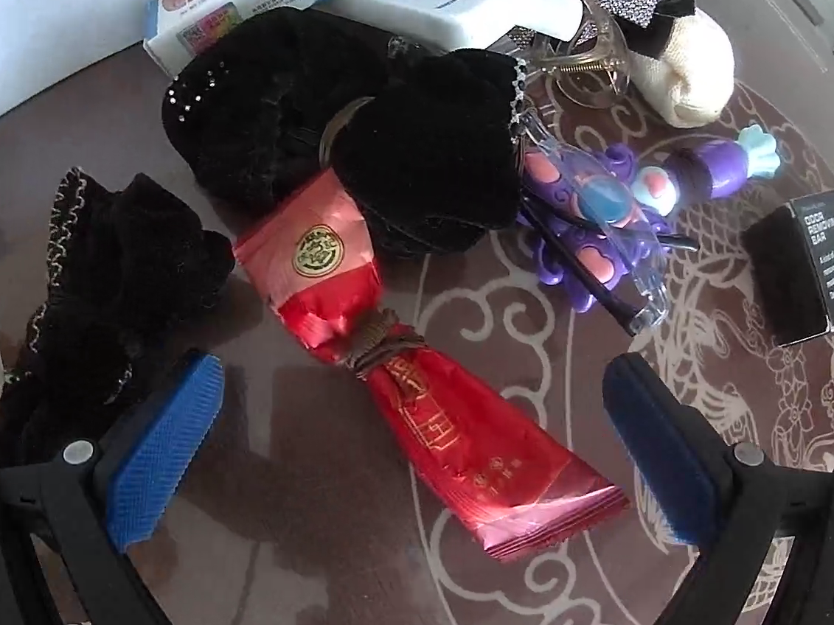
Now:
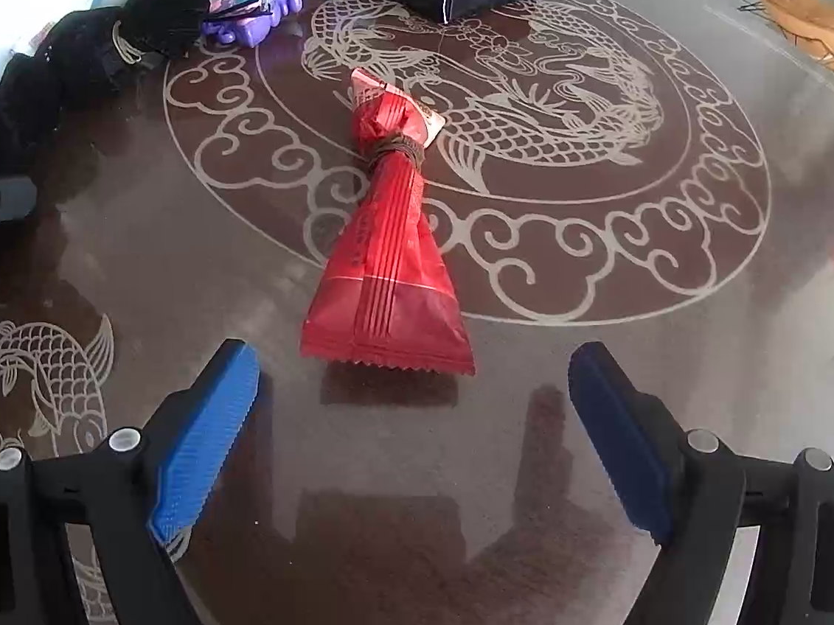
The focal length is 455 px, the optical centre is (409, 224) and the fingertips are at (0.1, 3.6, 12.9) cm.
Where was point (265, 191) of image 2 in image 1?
[500, 613]
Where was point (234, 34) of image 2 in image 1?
[562, 275]
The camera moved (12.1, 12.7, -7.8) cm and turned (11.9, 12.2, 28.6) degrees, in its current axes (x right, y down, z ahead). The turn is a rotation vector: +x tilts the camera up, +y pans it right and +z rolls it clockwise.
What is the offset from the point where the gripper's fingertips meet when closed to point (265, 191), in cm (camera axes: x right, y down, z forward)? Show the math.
Same point in image 1: (500, 613)
Lens distortion: too large to triangulate
Estimated depth ~ 16.2 cm
Right of the camera ~ -5.3 cm
Down from the camera ~ -1.2 cm
Offset = (right, down, depth) - fingertips = (-5.3, -1.2, 16.2) - (0.1, 3.6, 12.9) = (-5.4, -4.8, 3.3) cm
Between the fingers? no
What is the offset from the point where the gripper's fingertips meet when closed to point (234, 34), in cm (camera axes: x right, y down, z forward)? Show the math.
Same point in image 1: (562, 275)
Lens distortion: too large to triangulate
Estimated depth ~ 21.5 cm
Right of the camera ~ -9.3 cm
Down from the camera ~ -10.2 cm
Offset = (right, down, depth) - fingertips = (-9.3, -10.2, 21.5) - (0.1, 3.6, 12.9) = (-9.4, -13.8, 8.6) cm
Between the fingers? no
